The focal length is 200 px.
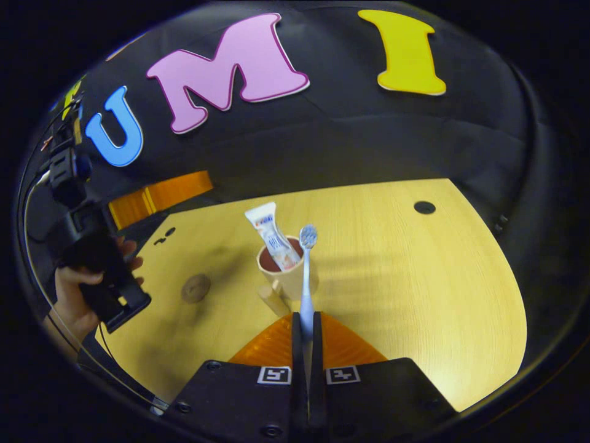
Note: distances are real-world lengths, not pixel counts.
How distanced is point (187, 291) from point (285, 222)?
1.046 ft

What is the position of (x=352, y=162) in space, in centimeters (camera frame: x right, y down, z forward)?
(14.7, -17.4, 47.9)

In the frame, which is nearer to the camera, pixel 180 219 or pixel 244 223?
pixel 244 223

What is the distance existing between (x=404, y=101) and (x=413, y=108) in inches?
1.08

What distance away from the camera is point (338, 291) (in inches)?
11.91

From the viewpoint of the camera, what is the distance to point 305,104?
35.9cm

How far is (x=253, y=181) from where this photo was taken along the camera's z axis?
573mm

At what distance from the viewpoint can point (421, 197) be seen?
0.421 meters

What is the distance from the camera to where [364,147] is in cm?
43.3

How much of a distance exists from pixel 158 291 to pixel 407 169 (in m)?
0.779

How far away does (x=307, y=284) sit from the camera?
5.91 inches

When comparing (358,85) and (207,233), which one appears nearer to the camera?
(358,85)

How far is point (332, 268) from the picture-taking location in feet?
1.137

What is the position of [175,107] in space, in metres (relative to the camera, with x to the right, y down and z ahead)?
(-0.302, -0.324, 0.343)

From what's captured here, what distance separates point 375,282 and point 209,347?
32.6 cm

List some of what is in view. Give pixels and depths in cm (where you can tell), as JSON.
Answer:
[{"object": "brush", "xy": [306, 277], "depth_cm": 15.4}, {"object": "paste", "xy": [271, 234]}, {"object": "bench", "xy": [402, 277], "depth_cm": 28.2}]

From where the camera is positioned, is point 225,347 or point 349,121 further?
point 349,121

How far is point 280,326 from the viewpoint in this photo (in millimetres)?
111
